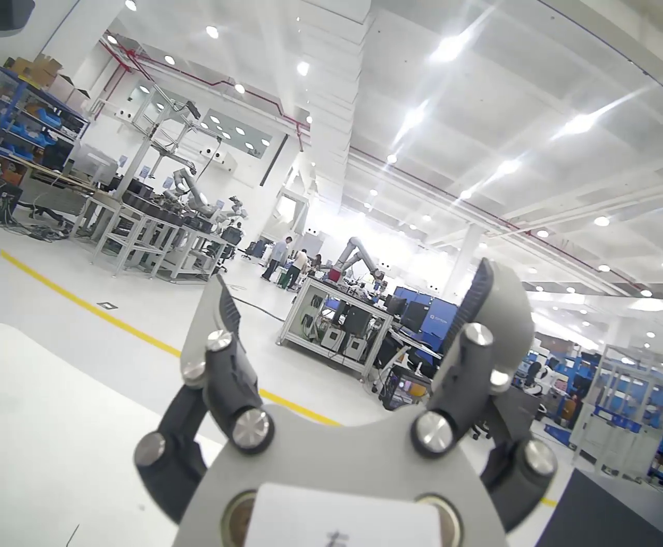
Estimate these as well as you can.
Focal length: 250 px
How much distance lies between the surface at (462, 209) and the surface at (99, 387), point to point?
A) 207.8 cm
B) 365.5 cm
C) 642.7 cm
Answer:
C
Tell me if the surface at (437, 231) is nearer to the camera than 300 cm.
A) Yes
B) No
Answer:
B
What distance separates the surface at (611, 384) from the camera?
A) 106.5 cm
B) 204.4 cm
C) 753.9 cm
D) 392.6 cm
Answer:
D
